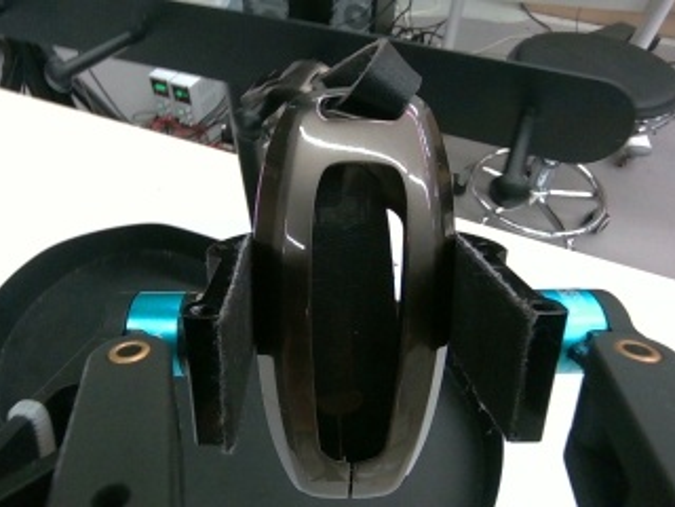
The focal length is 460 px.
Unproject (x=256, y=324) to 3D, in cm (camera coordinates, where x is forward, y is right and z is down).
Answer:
(9.5, -1.7, 1.5)

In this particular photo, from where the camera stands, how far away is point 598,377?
0.220ft

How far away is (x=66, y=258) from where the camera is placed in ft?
0.947

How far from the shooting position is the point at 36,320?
0.902 feet

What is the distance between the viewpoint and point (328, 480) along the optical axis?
10.0cm

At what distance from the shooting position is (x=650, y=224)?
1.176 meters

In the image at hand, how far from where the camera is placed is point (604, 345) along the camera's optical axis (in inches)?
2.75

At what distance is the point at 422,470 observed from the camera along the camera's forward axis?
0.237 meters

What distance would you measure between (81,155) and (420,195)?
1.278ft

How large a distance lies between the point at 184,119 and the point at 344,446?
1341mm

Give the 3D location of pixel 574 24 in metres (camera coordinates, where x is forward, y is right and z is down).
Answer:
(1.767, 0.880, -0.854)

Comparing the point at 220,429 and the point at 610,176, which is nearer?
the point at 220,429

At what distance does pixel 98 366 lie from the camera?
61mm

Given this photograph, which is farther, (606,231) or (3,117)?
(606,231)

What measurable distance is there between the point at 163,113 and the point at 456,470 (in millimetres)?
1328

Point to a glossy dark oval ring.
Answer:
[349, 307]

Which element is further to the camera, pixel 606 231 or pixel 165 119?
pixel 165 119

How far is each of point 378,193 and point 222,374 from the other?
0.046m
